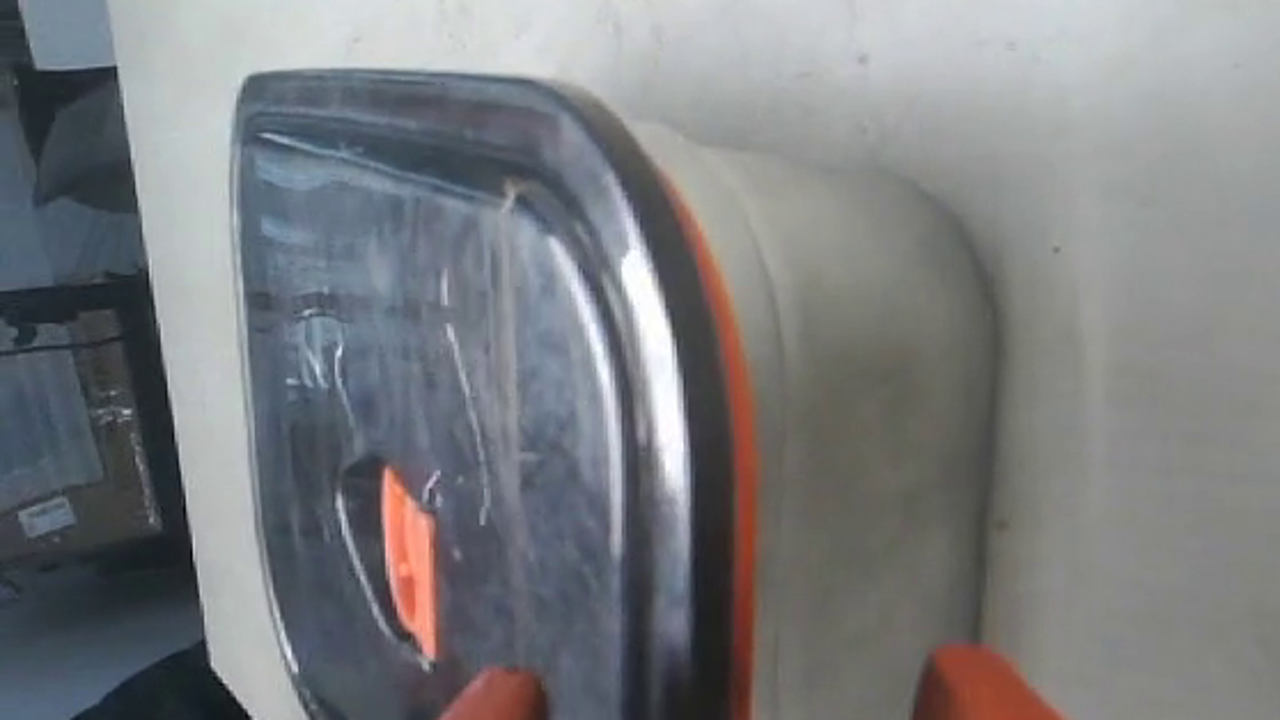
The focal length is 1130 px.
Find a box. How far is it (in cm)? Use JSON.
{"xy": [79, 494], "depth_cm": 201.7}
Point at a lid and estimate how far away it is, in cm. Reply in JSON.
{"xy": [492, 413], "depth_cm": 16.3}
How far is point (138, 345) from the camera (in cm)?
201.2
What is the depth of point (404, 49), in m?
0.383
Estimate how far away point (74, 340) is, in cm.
196.9
